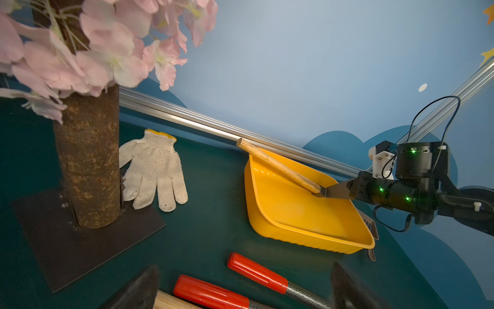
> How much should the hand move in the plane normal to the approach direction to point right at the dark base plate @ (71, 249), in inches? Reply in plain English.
The gripper should go 8.8 inches to the left and 4.0 inches down.
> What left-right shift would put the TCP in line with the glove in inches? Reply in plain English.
For the glove: 7.2 inches to the left.
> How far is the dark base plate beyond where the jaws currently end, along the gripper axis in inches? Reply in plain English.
3.7 inches along the approach axis.
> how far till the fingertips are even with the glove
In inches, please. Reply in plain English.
Looks like 10.0 inches.
